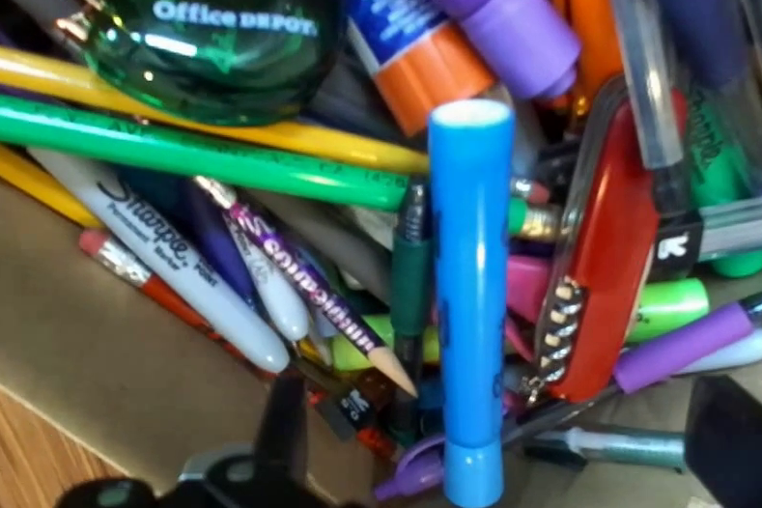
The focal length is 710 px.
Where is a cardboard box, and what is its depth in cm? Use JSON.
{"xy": [34, 290], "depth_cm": 16.0}
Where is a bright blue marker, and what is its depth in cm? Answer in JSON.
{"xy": [472, 290], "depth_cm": 16.7}
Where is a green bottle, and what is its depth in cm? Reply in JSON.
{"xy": [215, 44], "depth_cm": 13.8}
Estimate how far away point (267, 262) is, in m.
0.190
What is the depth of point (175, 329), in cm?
19.6
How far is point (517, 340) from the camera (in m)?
0.210
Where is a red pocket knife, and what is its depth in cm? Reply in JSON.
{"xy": [608, 262], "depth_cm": 17.5}
